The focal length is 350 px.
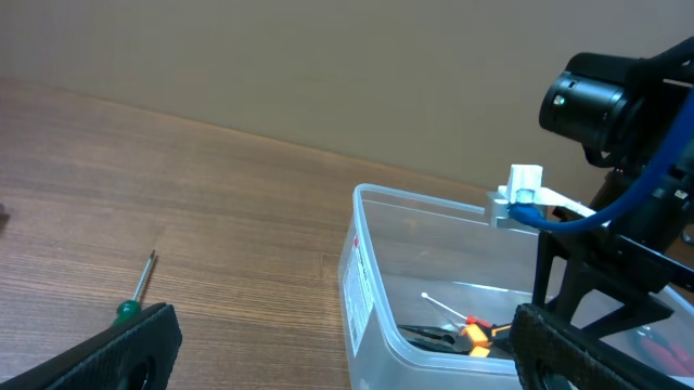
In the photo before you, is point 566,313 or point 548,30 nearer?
point 566,313

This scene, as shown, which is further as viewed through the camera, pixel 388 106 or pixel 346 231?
pixel 388 106

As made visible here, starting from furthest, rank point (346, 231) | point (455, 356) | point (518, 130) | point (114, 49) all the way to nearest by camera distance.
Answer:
point (518, 130), point (114, 49), point (346, 231), point (455, 356)

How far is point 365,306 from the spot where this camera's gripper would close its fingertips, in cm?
14.9

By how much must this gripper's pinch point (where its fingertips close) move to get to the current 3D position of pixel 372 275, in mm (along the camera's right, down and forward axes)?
(17, 18, 135)

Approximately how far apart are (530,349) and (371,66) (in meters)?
0.529

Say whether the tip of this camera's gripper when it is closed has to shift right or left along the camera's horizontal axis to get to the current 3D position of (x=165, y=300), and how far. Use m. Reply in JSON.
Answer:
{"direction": "left", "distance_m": 0.144}

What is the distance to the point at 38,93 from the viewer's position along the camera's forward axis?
0.493 meters

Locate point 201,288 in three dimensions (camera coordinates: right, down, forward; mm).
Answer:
(-124, 78, 297)

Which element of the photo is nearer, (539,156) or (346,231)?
(346,231)

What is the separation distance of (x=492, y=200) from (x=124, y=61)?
0.544 metres

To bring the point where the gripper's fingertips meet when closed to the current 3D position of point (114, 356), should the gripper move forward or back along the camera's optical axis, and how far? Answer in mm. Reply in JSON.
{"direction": "back", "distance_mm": 26}

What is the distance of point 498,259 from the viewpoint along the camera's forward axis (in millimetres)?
398

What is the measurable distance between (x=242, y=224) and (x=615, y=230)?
0.329 m

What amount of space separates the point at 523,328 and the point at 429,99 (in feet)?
1.806

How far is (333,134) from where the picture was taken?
0.611 m

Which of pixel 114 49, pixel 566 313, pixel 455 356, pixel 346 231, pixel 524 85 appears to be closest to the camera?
pixel 455 356

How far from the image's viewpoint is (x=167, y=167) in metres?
0.436

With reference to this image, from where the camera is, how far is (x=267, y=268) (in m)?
0.340

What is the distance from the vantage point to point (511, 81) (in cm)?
59.3

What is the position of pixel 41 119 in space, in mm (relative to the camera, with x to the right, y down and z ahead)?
(-388, -97, 441)

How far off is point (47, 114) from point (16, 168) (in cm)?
14.1

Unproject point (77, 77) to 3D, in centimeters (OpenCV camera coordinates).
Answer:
(-40.3, -17.7, 51.9)

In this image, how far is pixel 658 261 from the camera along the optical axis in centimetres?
21.3

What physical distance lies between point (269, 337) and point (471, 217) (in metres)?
0.228

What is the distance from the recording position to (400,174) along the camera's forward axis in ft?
2.065

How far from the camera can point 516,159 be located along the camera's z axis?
676mm
